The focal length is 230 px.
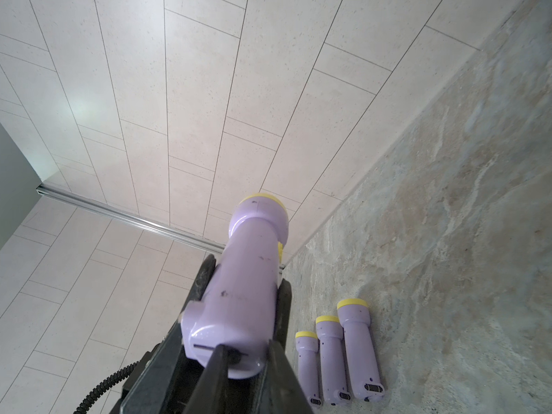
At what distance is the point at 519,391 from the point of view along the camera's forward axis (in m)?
0.208

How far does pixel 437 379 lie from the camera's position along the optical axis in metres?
0.264

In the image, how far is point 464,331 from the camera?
0.258 meters

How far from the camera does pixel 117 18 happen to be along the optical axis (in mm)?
377

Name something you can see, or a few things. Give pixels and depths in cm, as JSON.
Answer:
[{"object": "small dark plug", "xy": [234, 357], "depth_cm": 9.5}, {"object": "flashlight", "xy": [246, 279], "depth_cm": 11.3}]

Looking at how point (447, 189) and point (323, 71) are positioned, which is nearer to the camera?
point (447, 189)

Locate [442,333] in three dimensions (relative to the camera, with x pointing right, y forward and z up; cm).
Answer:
(17.9, 27.6, -13.0)

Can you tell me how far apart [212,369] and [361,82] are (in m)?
0.458

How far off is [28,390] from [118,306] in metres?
0.261

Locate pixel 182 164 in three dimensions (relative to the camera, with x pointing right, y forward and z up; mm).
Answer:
(-250, 587, 104)

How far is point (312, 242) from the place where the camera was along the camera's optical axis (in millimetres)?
707

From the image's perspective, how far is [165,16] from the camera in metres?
0.372

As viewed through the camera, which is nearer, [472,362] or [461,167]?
[472,362]

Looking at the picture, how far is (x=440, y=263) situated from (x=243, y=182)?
429 millimetres

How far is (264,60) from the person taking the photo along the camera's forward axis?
411 mm

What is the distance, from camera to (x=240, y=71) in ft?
1.389

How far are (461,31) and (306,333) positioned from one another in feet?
1.713

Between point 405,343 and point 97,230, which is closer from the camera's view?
point 405,343
